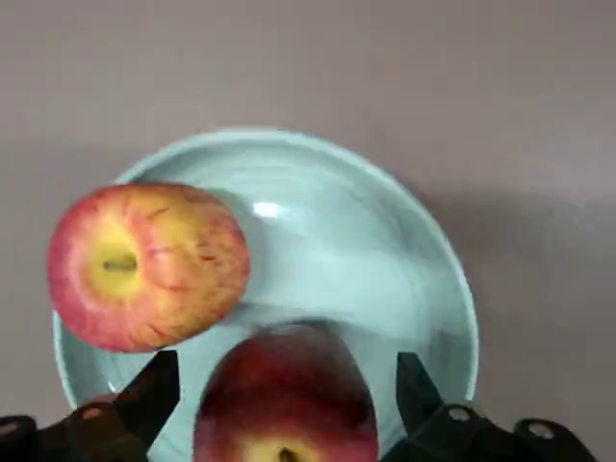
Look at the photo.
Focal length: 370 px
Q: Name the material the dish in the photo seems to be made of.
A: Glazed ceramic
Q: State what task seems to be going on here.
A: Picking up or placing fruit
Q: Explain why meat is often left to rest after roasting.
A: Resting helps the meat hold on to its juices when it is cut.
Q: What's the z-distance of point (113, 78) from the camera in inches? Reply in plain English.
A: It's 7.5 in away.
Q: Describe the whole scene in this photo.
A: Two reddish apples sit on a round, pale blue-green plate on a plain greyish-brown surface. One is yellow and red at the left, and the other is a darker red near the bottom. Two black gripper fingers reach in from the lower corners, on either side of the darker one.
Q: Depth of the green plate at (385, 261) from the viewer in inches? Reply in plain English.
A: Depth: 7.0 in.
